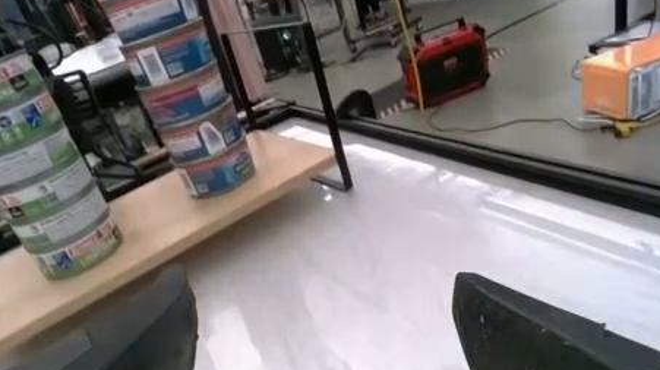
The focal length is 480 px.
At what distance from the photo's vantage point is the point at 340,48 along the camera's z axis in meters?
4.94

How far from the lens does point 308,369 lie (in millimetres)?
312

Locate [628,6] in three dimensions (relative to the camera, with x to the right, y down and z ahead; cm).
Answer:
(192.0, -115.2, 327.0)

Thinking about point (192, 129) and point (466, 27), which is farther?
point (466, 27)

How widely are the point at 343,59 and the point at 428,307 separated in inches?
182.20

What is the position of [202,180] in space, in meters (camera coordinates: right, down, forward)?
(-0.132, -0.004, 0.476)

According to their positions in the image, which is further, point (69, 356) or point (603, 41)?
point (603, 41)

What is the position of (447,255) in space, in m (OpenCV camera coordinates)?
(0.093, 0.057, 0.384)

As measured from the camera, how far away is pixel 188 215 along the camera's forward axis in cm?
46.7

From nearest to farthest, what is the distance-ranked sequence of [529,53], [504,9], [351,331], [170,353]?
[170,353] < [351,331] < [529,53] < [504,9]

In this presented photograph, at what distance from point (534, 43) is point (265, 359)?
12.471 ft

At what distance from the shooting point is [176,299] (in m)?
0.09

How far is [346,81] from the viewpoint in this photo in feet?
13.15

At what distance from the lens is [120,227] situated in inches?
19.18

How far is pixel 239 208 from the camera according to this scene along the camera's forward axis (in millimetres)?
451

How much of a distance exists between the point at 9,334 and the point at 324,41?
16.857ft

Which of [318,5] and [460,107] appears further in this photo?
[318,5]

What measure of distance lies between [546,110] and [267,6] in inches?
133.40

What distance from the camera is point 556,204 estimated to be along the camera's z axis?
40.8cm

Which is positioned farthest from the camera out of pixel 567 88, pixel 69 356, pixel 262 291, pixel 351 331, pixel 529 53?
pixel 529 53

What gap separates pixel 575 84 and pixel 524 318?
9.996ft

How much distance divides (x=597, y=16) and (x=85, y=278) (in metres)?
4.21

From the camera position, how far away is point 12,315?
0.38m
